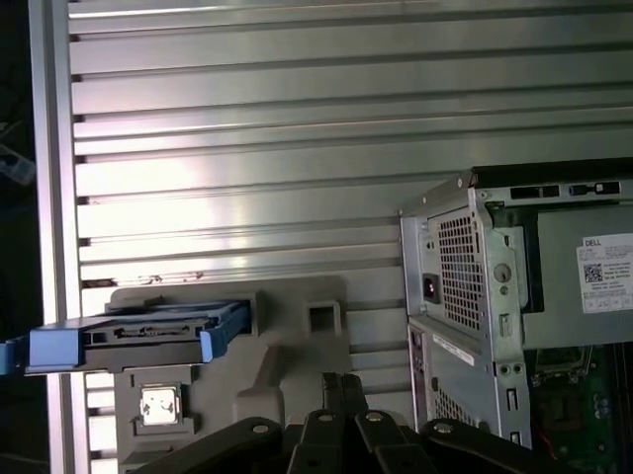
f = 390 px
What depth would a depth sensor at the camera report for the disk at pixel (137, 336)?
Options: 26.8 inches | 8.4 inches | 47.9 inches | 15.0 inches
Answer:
8.4 inches
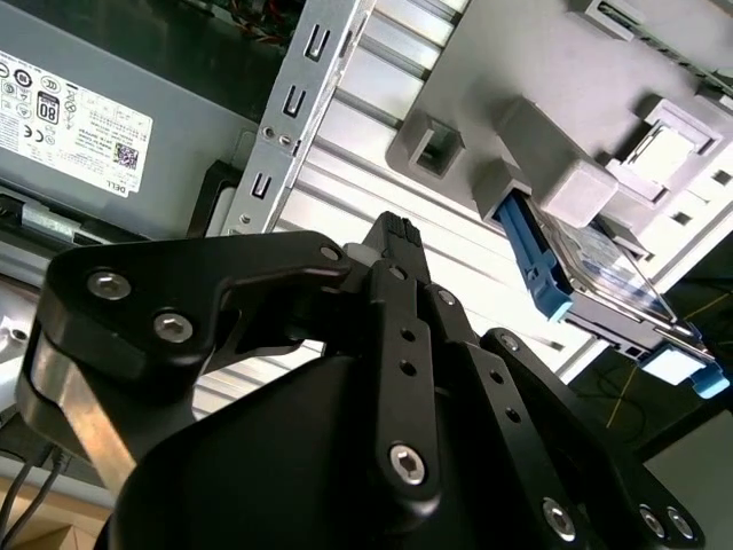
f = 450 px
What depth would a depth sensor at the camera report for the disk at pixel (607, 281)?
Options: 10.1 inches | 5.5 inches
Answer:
10.1 inches
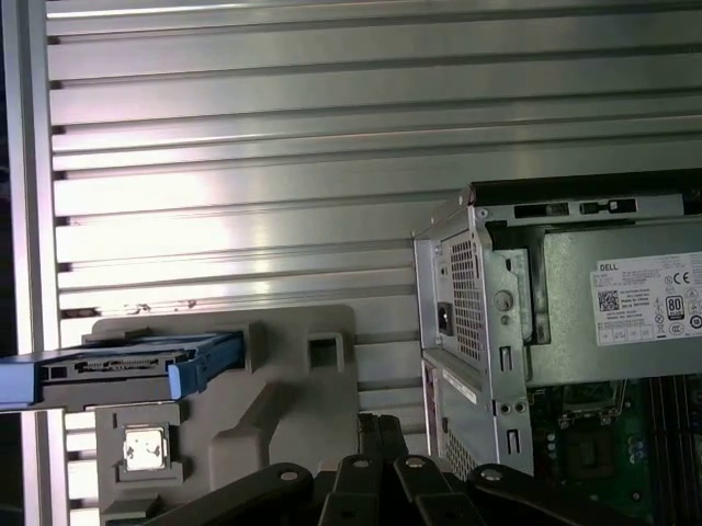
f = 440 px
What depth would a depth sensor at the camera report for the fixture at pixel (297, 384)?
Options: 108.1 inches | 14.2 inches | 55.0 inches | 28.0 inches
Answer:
14.2 inches
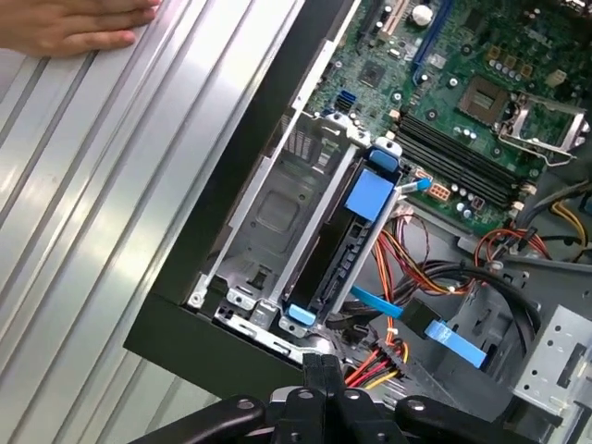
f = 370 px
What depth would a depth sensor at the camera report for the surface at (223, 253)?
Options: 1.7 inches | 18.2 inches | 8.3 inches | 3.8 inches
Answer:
8.3 inches
